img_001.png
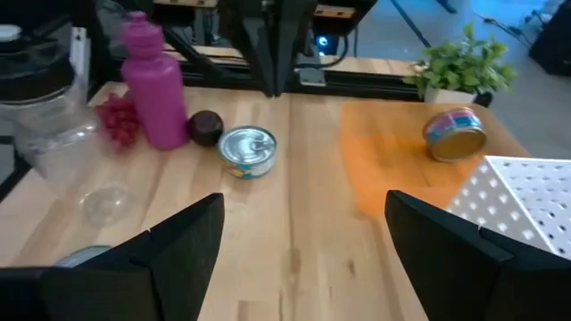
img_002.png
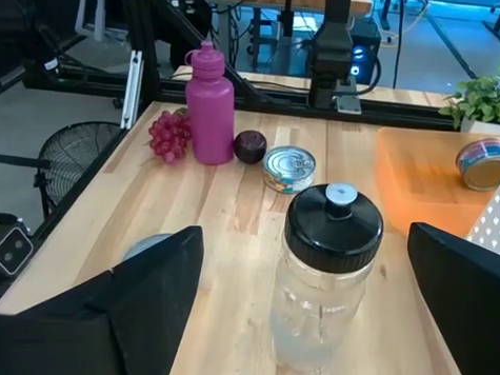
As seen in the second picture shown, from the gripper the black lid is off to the right.
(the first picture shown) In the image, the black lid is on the left.
